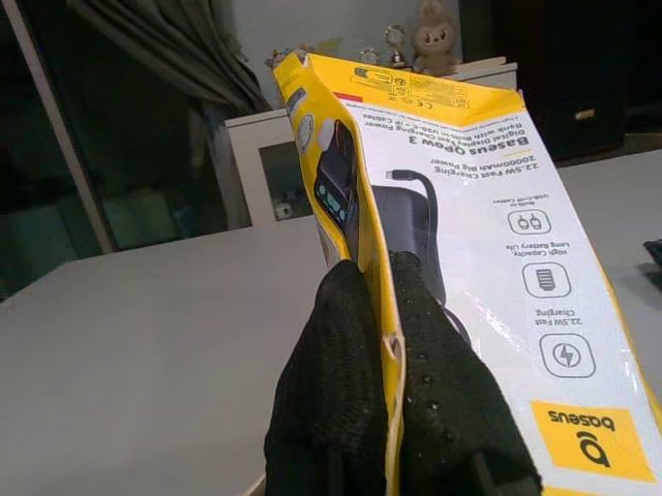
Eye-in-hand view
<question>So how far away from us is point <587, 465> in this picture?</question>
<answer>9.0 cm.</answer>
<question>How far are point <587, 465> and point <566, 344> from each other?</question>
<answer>3.1 cm.</answer>
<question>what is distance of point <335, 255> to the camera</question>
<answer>12.0 cm.</answer>
